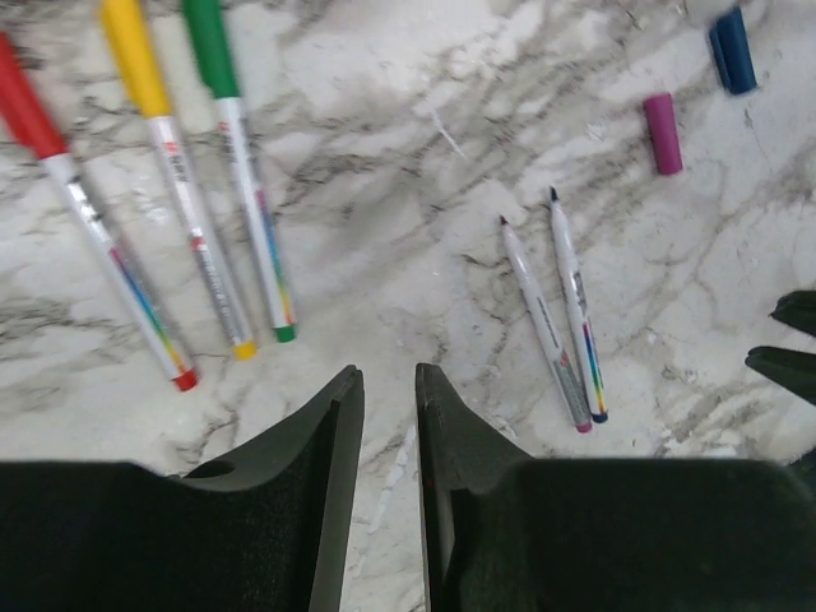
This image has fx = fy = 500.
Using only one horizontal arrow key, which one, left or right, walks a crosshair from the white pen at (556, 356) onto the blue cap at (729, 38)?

right

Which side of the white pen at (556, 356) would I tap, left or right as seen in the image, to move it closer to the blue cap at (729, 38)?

left

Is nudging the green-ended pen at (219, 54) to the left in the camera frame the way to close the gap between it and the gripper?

no

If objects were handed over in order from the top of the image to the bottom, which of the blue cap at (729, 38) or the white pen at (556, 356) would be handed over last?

the white pen

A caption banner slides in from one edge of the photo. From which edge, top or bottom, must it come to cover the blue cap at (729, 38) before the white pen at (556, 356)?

top

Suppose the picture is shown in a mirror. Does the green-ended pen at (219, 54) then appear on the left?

no

